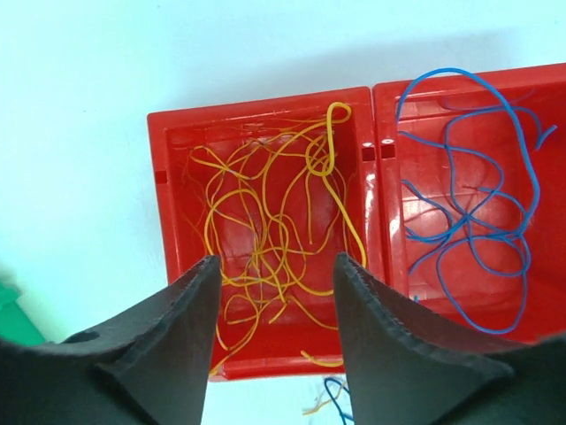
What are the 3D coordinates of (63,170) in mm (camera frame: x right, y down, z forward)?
(-173, -33, 297)

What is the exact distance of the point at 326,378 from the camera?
292 mm

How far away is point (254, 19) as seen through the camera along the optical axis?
276 millimetres

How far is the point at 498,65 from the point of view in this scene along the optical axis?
0.266 metres

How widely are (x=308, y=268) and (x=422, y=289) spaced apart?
0.275 feet

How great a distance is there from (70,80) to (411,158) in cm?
26.3

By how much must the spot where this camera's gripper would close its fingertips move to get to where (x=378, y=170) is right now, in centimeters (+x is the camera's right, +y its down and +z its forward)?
(5.2, -4.1, 4.9)

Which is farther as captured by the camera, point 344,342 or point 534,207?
point 534,207

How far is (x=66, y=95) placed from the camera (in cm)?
29.2

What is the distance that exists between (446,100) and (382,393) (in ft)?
0.562

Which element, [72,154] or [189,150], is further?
[72,154]

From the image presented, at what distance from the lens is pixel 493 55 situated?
0.266 m

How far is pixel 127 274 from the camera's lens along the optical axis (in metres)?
0.299

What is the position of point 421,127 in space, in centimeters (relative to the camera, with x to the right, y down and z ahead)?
(9.6, -5.9, 26.7)

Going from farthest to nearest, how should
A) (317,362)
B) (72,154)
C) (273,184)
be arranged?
(72,154) > (273,184) > (317,362)

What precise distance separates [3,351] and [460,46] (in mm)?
304

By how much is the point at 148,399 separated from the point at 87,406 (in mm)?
17

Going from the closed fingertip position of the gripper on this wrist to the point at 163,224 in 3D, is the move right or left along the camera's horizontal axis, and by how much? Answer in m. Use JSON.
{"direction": "left", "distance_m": 0.064}

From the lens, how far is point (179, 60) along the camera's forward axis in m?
0.283

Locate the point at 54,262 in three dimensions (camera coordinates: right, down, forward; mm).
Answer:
(-185, 40, 304)

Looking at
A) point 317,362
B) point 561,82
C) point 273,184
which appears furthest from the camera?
point 273,184

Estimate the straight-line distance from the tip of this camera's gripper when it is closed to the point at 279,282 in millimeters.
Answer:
138

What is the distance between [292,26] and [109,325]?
0.832ft

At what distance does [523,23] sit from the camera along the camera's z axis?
262 millimetres

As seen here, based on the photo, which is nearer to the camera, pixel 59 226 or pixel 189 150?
pixel 189 150

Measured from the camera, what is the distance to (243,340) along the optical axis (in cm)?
26.8

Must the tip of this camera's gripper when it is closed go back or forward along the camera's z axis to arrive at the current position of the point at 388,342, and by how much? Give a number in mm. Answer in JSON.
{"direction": "back", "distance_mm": 73}
